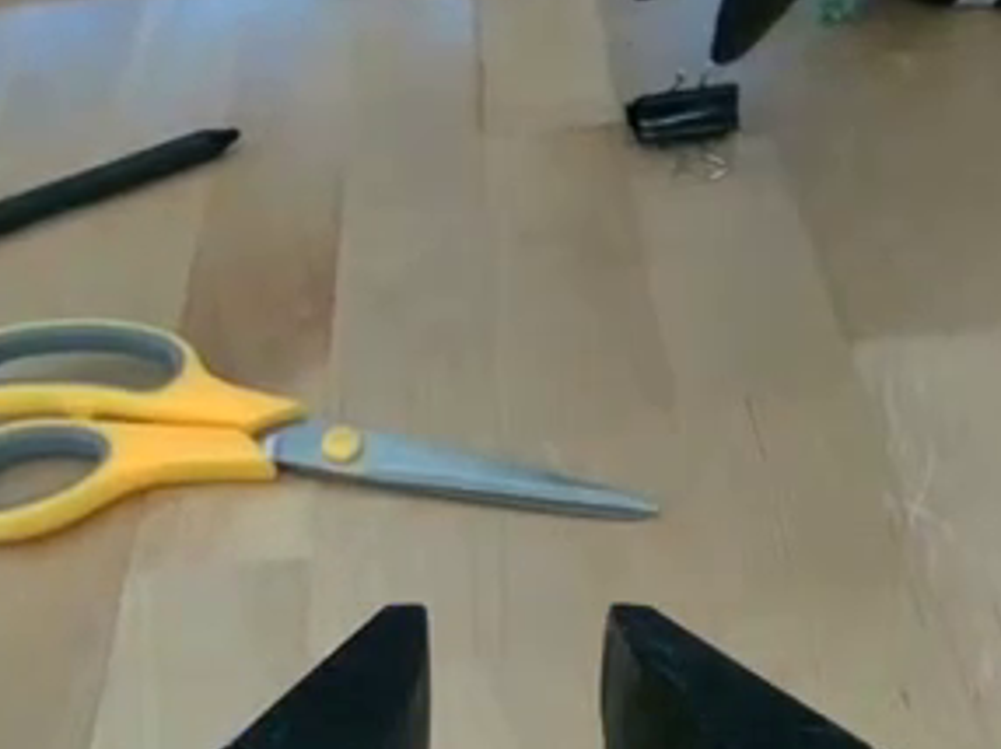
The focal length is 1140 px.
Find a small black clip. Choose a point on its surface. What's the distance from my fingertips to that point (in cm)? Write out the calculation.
Where the fingertips would meet: at (521, 660), depth ≈ 11.0 cm
Small black clip: at (673, 117), depth ≈ 36.3 cm
Ahead = object depth - fingertip depth = 36.3 - 11.0 = 25.3 cm
Right of the fingertips ≈ 7.2 cm
Down from the fingertips ≈ -13.0 cm
Distance = √(ahead² + right² + down²) = √(25.3² + 7.2² + (-13.0)²) = 29.3 cm
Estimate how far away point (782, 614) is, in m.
0.250
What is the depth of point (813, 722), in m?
0.080
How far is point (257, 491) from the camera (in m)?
0.295
